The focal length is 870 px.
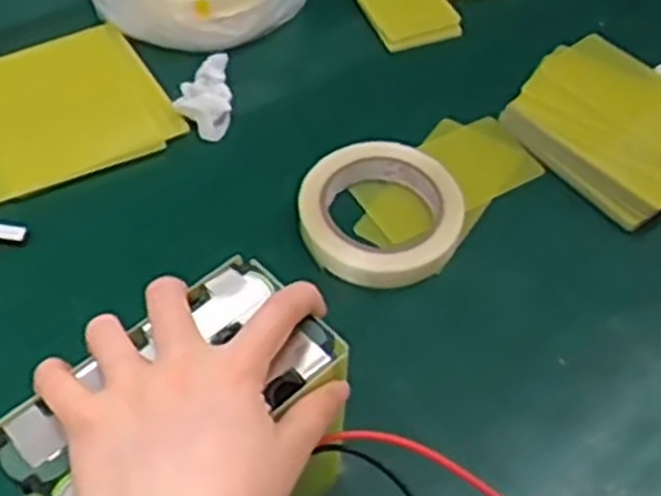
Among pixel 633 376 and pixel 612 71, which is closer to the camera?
pixel 633 376

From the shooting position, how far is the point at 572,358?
542mm

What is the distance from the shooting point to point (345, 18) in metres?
0.743

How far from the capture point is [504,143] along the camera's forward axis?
2.119 ft

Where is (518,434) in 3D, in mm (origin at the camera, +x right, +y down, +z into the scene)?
(112, 111, 513)

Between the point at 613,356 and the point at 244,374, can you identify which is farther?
the point at 613,356

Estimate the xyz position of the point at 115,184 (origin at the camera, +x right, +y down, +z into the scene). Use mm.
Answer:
(-152, -45, 615)

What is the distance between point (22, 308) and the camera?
0.556 meters

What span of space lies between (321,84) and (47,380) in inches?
15.83

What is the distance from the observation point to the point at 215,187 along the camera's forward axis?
627 mm

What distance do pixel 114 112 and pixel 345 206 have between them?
186 millimetres

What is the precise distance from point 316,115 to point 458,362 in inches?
9.30

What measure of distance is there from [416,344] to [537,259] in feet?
0.363

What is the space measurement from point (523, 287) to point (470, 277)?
0.036 meters

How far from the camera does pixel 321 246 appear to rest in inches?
22.63

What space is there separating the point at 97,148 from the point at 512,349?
32.2cm

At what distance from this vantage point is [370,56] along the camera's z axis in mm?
712

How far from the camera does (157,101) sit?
0.655 meters

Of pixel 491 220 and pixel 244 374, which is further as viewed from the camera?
pixel 491 220

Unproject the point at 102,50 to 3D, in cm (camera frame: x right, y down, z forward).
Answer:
(-17.7, -15.3, 67.8)

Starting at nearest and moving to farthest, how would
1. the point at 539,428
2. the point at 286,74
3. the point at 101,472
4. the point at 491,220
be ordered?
the point at 101,472, the point at 539,428, the point at 491,220, the point at 286,74

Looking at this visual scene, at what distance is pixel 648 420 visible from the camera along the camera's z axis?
513mm

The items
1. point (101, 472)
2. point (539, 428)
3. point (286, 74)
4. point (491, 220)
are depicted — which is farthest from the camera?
point (286, 74)
